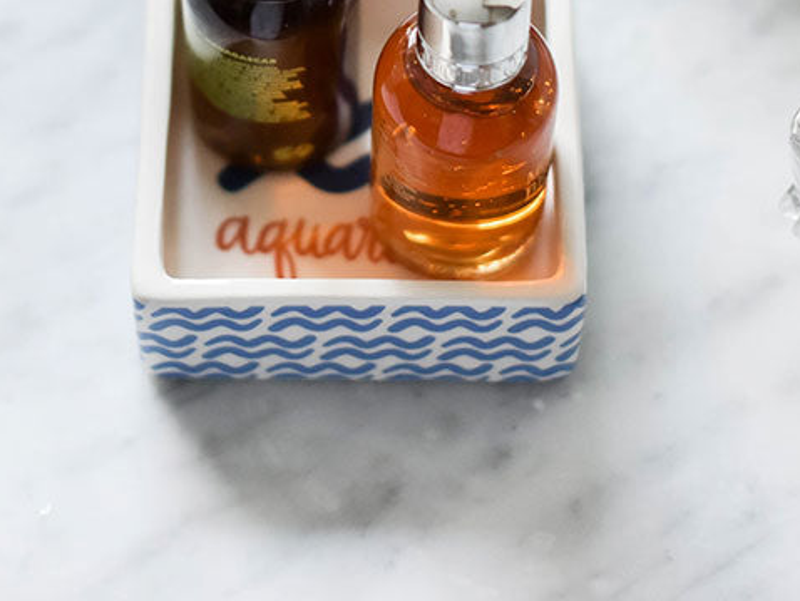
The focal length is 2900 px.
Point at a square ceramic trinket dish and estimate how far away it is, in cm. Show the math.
Position in the image: (322, 240)
Edges: (134, 221), (583, 236)
Span in the image = √((583 - 134)² + (236 - 221)²) = 449 px
Actual span ≈ 8.5 cm
Depth = focal length × actual span / span in the image = 2900 × 8.5 / 449 = 54.9 cm
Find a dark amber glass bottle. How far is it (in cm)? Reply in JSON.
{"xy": [270, 7], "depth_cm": 53.5}
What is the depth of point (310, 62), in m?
0.544
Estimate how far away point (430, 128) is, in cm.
52.5
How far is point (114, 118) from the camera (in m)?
0.591
